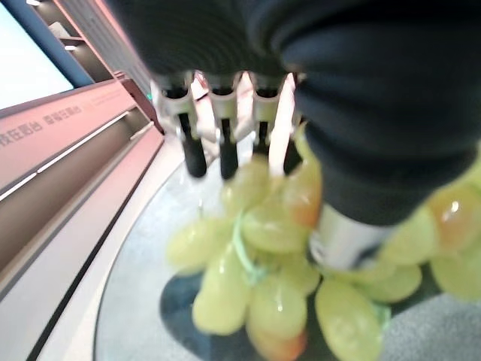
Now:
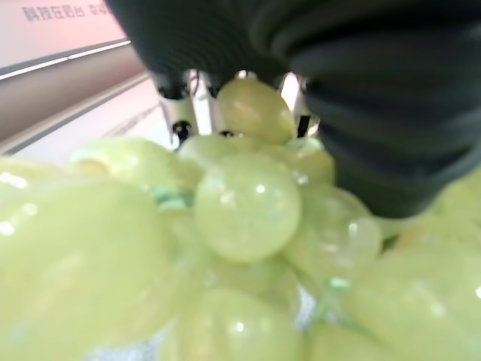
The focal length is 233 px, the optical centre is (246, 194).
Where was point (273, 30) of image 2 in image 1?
on the gripper
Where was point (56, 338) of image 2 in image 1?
out of view
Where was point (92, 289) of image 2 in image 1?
out of view
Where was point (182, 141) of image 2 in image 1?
on the gripper
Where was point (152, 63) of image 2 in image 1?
on the gripper
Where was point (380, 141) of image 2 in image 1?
on the gripper
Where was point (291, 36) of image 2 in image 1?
on the gripper
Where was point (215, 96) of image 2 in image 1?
on the gripper
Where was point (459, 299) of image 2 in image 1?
out of view
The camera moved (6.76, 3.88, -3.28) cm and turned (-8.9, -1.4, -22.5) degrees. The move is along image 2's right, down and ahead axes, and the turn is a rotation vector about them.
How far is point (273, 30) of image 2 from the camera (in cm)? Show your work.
Match in image 1: it moves with the camera, so can't triangulate
Depth ≈ 6.2 cm
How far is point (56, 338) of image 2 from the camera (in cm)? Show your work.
Match in image 1: out of view, so can't triangulate
Depth ≈ 7.5 cm
